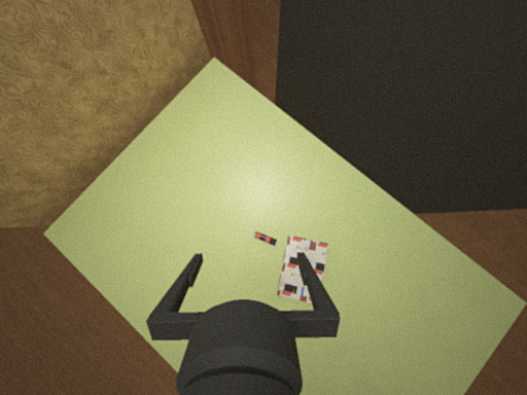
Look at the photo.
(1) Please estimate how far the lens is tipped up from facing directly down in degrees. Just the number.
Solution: 7
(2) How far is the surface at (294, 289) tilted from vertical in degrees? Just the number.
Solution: 90
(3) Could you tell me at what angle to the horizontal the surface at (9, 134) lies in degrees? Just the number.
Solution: 90
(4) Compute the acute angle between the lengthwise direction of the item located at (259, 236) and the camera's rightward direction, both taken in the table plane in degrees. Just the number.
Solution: 22
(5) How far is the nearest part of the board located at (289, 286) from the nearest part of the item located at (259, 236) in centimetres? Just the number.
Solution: 2.1
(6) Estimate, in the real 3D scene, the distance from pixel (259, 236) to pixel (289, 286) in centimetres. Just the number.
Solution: 11.5
